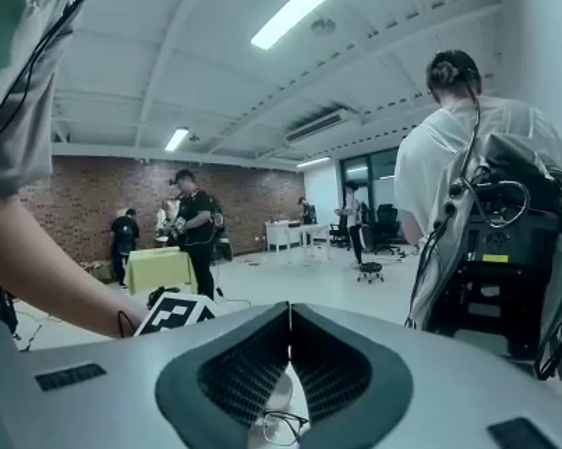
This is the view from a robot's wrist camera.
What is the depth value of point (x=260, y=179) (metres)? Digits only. 5.08
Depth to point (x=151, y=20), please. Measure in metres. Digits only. 1.23
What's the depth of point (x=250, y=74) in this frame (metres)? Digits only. 2.30
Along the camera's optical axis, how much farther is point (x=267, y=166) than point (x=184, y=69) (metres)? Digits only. 2.93
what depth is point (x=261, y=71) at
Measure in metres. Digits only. 2.27
